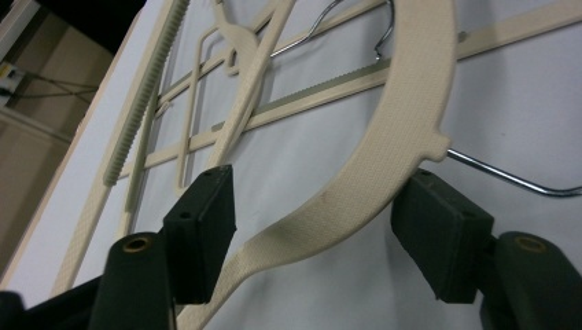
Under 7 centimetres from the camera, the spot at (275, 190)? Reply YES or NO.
NO
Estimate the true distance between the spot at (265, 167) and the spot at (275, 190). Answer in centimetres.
The segment joining the spot at (265, 167) and the spot at (275, 190) has a length of 1.7 centimetres.
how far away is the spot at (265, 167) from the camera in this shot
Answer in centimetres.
Measured from the camera, the spot at (265, 167) is 16.6 centimetres away.
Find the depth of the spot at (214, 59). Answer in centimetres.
The z-distance from the camera to the spot at (214, 59) is 24.5 centimetres.
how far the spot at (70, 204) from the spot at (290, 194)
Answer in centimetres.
Measured in 3D, the distance from the spot at (70, 204) to the spot at (290, 194) is 25.7 centimetres.
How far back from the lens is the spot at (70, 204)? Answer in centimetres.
The distance from the camera to the spot at (70, 204) comes out to 28.8 centimetres.
